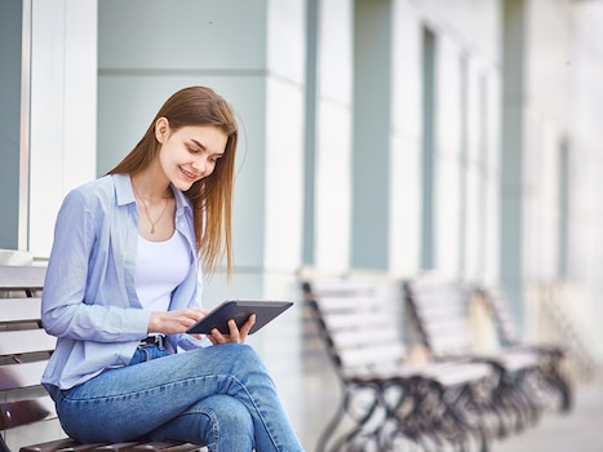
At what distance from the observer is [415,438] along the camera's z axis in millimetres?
10991

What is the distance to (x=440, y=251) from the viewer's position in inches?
680

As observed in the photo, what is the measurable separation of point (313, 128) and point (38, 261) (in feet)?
15.1

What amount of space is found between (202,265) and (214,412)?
0.71 m

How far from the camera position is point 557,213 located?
2687cm

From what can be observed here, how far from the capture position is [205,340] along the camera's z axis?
6.43 m

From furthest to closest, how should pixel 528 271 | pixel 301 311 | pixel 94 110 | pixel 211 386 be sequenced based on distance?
pixel 528 271 → pixel 301 311 → pixel 94 110 → pixel 211 386

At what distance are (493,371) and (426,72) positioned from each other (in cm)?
249

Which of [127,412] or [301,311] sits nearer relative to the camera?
[127,412]

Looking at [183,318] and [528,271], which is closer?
[183,318]

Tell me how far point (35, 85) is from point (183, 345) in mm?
1412

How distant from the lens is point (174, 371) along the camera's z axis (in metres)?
5.83

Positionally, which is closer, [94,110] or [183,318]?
[183,318]

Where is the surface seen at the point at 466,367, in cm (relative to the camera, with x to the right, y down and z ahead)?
(100, 86, 1324)

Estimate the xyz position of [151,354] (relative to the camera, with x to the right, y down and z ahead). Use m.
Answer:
(-0.42, 0.36, 6.10)

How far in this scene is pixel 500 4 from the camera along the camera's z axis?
23273 millimetres

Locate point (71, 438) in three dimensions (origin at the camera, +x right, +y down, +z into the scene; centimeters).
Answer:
(-63, 58, 597)

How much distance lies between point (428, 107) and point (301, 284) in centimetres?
587

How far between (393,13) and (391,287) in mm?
1826

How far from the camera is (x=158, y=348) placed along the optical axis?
6.17m

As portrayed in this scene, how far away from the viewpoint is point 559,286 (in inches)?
1054

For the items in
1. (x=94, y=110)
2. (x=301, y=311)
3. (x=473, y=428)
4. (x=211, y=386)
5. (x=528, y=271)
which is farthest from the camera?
(x=528, y=271)

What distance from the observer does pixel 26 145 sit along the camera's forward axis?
723cm
